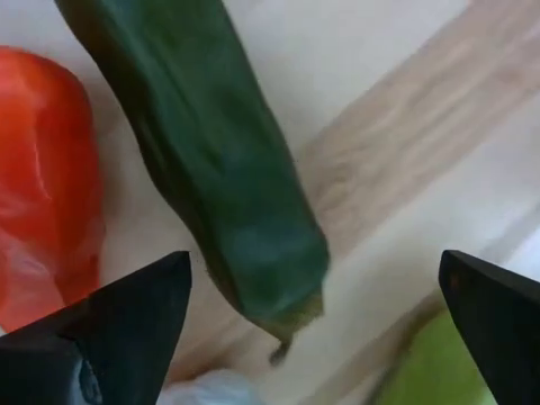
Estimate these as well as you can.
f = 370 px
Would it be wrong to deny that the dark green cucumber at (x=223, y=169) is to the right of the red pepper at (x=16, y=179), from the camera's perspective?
yes
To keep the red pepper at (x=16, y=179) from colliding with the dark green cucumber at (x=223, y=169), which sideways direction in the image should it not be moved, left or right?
right
